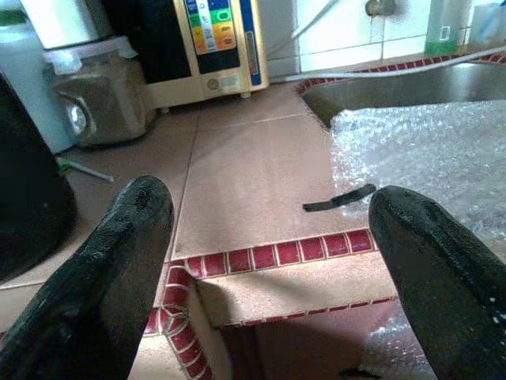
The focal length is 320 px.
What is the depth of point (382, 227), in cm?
9.4
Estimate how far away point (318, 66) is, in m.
0.690
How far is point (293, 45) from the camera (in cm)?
66.4
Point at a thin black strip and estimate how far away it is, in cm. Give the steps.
Location: (340, 199)
Endpoints: (304, 211), (375, 188)
Size in pixels = √((375 − 304)² + (211 − 188)²) = 75 px
Real size ≈ 6.3 cm
Distance = focal length × real size ÷ size in pixels = 320 × 6.3 ÷ 75 = 26.9 cm
